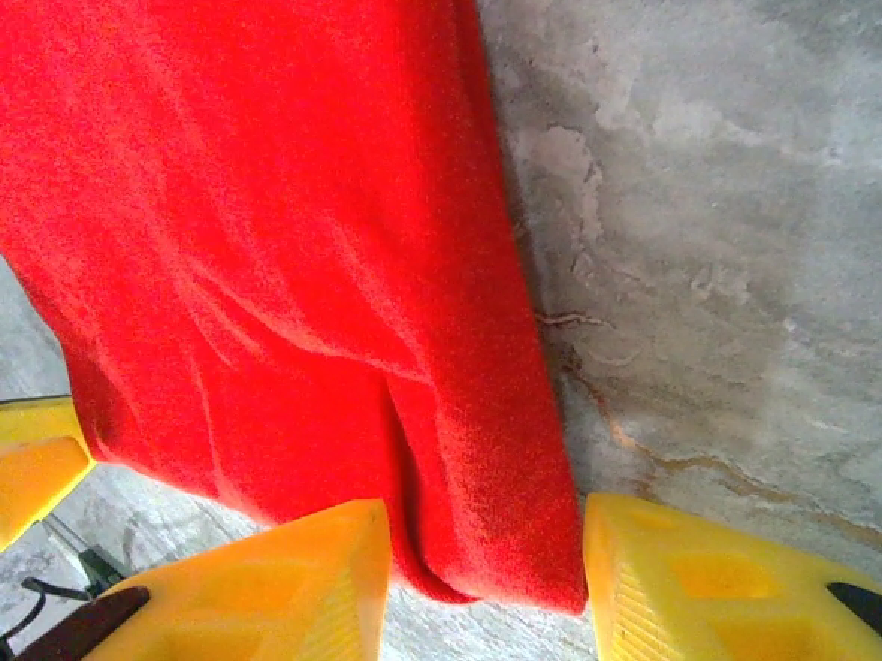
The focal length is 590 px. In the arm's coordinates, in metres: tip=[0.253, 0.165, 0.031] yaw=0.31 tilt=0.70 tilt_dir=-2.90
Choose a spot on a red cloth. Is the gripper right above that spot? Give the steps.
Red cloth: at (257, 234)
Spot straight below the gripper: (517, 496)
Error right in the picture ≈ -0.065 m
Error up in the picture ≈ 0.036 m
Picture right, in the arm's axes = (cos(yaw), sin(yaw)) = (cos(0.31), sin(0.31)) = (0.952, 0.305)
Picture up, in the arm's axes = (-sin(yaw), cos(yaw)) = (-0.305, 0.952)
Move = error right × picture right + error up × picture up = -0.065 × (0.952, 0.305) + 0.036 × (-0.305, 0.952) = (-0.073, 0.014) m
Target = tip + move = (0.253, 0.165) + (-0.073, 0.014) = (0.180, 0.179) m
Distance to move = √((-0.073)² + 0.014²) = 0.074 m
Lined up (within 0.02 m)? 0.074 ≥ 0.02, so no
